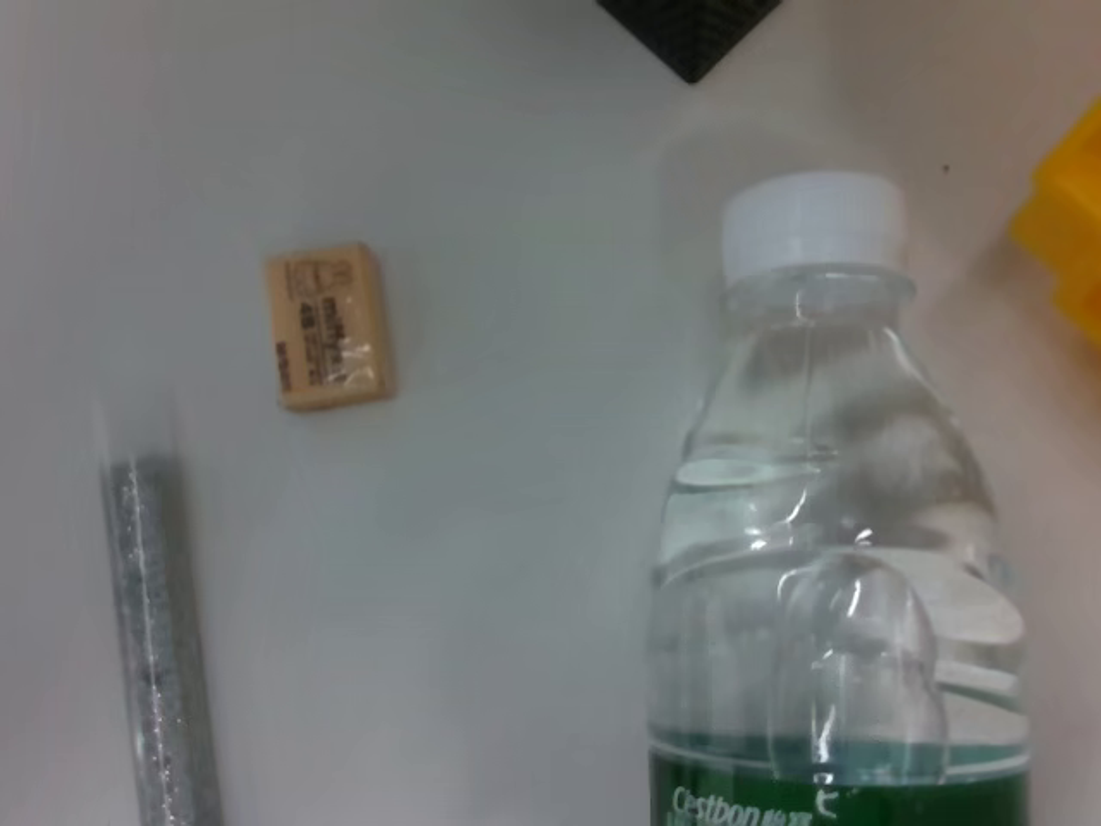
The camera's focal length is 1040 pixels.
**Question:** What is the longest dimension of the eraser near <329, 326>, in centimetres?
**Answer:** about 3.3cm

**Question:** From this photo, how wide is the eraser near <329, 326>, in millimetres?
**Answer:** about 23mm

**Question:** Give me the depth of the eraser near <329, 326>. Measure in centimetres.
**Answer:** about 21.2cm

